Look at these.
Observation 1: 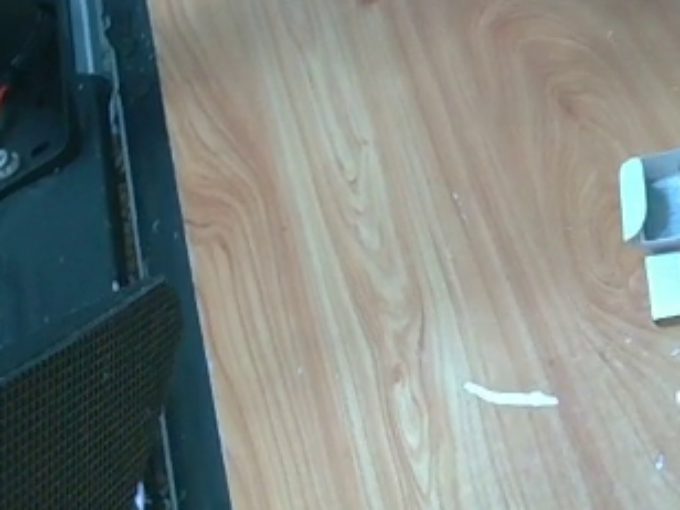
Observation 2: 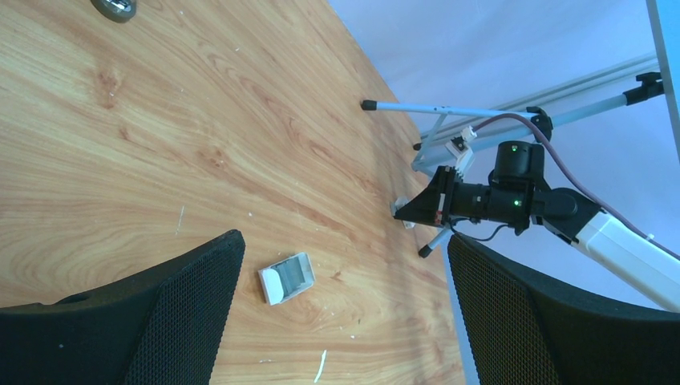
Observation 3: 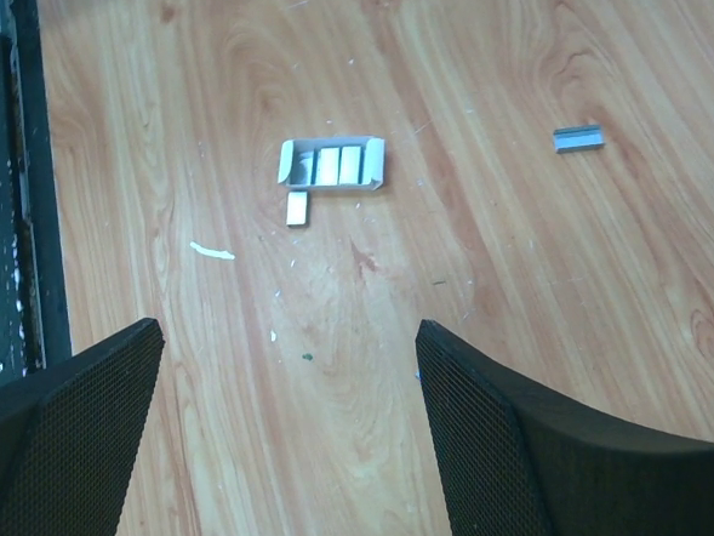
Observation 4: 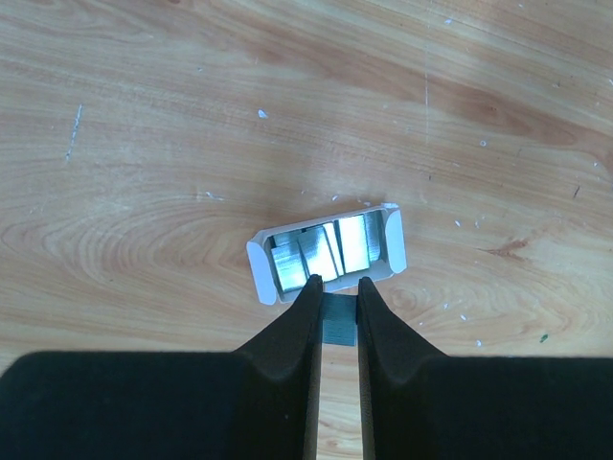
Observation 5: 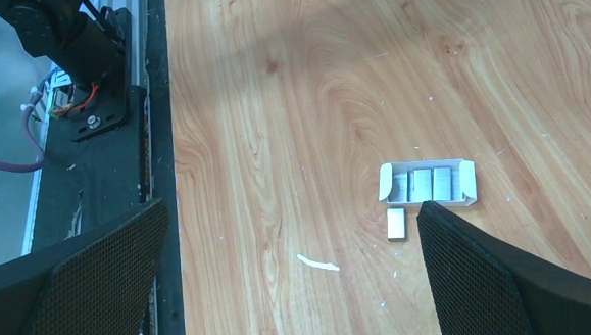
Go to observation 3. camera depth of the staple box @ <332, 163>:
33.2 centimetres
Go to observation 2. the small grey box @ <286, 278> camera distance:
30.7 centimetres
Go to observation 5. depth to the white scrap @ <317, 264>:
32.2 centimetres
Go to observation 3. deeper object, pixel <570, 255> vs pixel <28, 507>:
Pixel <570, 255>
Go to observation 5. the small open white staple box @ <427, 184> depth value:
31.4 centimetres
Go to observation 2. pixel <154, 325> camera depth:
8.3 centimetres
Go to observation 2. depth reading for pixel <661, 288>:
41.2 centimetres
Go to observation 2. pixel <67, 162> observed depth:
18.9 centimetres
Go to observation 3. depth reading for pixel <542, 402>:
9.2 centimetres
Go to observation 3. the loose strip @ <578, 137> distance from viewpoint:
32.1 centimetres
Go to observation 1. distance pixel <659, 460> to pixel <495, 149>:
13.4 centimetres
